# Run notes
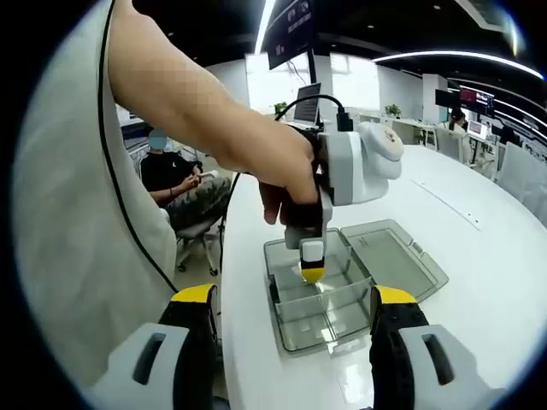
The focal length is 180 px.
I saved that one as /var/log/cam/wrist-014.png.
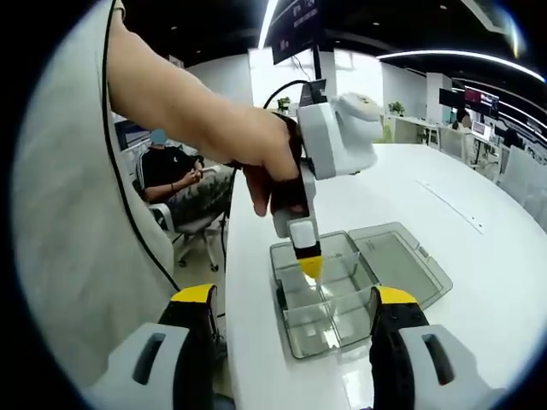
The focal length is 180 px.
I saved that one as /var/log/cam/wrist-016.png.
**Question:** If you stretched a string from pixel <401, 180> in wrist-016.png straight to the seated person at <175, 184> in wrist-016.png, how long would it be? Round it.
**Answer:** Around 45 in.

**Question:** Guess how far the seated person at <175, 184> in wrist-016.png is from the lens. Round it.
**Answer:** The seated person at <175, 184> in wrist-016.png sits about 38 in away.

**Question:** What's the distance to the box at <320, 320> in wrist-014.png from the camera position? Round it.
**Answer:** Somewhere near 8 in.

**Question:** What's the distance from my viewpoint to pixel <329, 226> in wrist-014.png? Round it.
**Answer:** Around 14 in.

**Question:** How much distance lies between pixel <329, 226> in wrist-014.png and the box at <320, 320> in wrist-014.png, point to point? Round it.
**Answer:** About 8 in apart.

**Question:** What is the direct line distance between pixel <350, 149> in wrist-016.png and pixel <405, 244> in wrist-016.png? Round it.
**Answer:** That's roughly 9 in.

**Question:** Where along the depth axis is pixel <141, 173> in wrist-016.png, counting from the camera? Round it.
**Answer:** About 33 in.

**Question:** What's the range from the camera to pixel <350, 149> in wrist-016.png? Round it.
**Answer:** Around 5 in.

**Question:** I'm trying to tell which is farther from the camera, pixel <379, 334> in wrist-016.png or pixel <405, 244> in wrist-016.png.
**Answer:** Pixel <405, 244> in wrist-016.png, by depth.

